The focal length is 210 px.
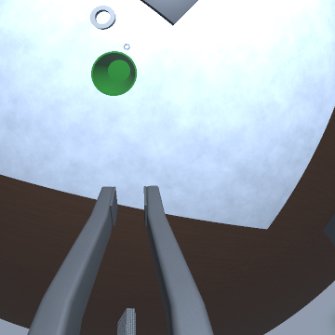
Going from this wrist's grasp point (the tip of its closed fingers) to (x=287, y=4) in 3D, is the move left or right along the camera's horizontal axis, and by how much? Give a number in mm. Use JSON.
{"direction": "right", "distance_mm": 344}

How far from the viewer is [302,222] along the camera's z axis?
1718mm

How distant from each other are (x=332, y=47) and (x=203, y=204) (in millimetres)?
635

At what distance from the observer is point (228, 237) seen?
1629 millimetres

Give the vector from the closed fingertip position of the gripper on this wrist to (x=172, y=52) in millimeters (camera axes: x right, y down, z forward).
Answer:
(41, -268, 276)

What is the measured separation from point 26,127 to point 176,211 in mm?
479

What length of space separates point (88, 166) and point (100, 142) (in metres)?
0.078

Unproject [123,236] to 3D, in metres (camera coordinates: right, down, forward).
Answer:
(-0.315, 0.507, 1.479)

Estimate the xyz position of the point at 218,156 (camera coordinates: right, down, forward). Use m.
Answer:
(0.135, -0.028, 0.557)

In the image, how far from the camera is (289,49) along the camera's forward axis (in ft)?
1.429

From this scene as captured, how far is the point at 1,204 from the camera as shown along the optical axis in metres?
1.222

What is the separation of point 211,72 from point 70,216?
129.4 centimetres

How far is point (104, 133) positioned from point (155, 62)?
20.3 centimetres

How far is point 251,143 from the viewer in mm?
551

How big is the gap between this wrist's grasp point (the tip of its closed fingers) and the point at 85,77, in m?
0.382

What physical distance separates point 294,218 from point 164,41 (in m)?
1.841

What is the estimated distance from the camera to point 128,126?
48.6cm

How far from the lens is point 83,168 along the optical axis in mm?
522

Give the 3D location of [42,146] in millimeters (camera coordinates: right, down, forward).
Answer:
(-317, -54, 477)

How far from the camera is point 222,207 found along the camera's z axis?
2.122 feet

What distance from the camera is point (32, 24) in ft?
1.090
